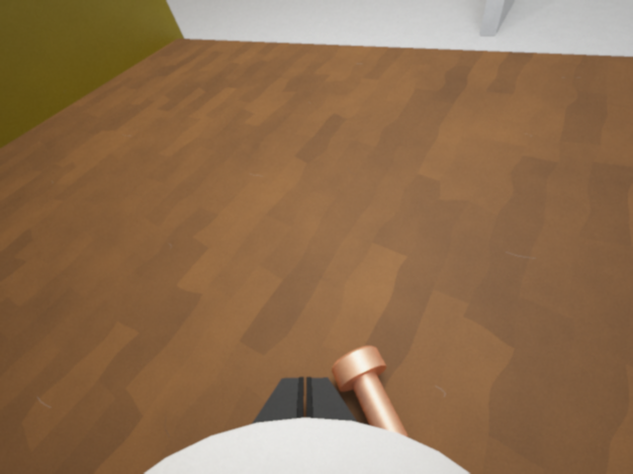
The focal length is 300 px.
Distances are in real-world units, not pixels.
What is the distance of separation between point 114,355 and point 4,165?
0.336 meters

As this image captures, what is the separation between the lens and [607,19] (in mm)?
1678

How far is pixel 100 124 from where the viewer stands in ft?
1.186

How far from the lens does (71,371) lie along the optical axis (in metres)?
0.170

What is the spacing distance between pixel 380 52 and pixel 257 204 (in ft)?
0.808

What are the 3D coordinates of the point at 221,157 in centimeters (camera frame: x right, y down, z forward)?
(-8.7, -7.3, 27.2)

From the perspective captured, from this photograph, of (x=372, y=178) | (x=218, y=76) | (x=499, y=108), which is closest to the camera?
(x=372, y=178)

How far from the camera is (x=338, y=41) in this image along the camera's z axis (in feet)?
7.161

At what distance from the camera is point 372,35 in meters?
2.145

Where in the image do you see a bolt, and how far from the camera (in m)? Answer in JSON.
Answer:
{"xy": [368, 386], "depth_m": 0.122}

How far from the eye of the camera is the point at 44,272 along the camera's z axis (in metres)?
0.225

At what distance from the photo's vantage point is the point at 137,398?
0.506ft

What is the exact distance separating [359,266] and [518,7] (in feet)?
8.898

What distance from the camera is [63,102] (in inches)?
16.22

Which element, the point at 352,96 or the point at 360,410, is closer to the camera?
the point at 360,410

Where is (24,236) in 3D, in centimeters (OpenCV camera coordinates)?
(-25.2, 0.0, 25.6)

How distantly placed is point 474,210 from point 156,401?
0.209 m

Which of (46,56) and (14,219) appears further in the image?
(46,56)
